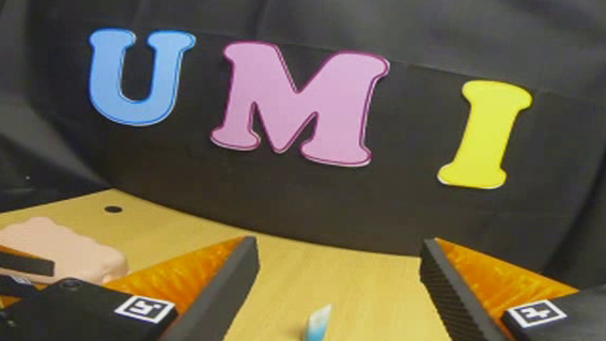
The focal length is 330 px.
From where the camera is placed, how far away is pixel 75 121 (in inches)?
31.12

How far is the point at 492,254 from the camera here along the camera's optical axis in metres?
0.723

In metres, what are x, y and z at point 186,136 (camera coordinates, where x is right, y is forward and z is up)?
(-0.302, 0.791, 0.091)

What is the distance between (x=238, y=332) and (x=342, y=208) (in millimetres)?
417

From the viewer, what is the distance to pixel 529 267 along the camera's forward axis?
71.0 centimetres

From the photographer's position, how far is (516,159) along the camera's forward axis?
0.634 metres

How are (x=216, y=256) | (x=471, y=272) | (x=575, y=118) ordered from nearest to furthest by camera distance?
(x=471, y=272), (x=216, y=256), (x=575, y=118)

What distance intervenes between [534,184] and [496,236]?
0.596 ft

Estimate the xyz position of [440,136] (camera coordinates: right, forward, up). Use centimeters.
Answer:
(29.8, 65.8, 8.0)

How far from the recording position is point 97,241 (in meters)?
0.680

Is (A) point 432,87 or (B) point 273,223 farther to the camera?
(B) point 273,223

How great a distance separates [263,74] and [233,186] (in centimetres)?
32.3

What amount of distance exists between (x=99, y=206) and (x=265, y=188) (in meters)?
0.588

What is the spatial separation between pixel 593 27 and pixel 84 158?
1548 mm

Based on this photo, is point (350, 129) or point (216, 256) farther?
point (350, 129)

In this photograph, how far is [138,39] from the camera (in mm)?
715

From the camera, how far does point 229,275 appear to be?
114mm

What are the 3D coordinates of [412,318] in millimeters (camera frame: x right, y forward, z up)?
(207, 563, -351)

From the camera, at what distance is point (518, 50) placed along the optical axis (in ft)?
1.827

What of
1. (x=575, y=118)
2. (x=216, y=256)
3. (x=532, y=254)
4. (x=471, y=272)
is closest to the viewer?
(x=471, y=272)

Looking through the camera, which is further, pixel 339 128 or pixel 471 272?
pixel 339 128

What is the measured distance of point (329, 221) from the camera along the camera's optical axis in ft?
2.577

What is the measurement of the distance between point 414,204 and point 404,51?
0.394m
